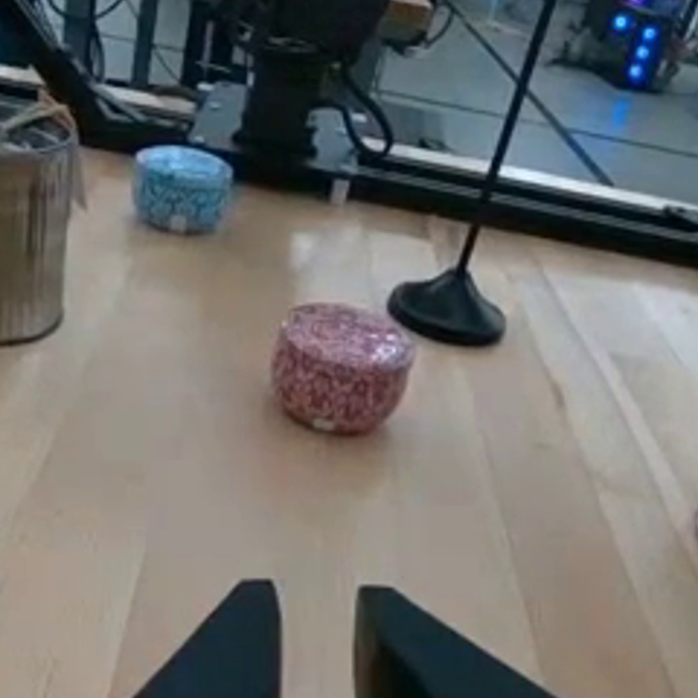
**Question:** To get the small blue patterned candle at x=187, y=178 sliding toward the pink patterned candle at x=347, y=350, which side of it do I hit, right or left, camera view?
**Answer:** Left.

**Question:** Taking x as the pixel column, increasing rightward, which object would argmax over x return: the pink patterned candle at x=347, y=350 or the small blue patterned candle at x=187, y=178?
**Answer:** The pink patterned candle.

